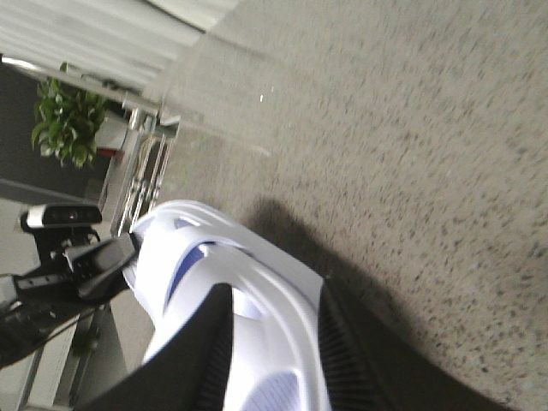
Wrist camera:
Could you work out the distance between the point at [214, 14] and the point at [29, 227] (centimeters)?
52.9 cm

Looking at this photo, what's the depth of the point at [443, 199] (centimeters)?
22.6 cm

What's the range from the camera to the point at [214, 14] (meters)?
0.780 m

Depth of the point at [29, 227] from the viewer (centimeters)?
42.5 cm

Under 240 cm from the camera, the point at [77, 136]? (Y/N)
Y

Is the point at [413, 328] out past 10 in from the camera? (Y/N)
N

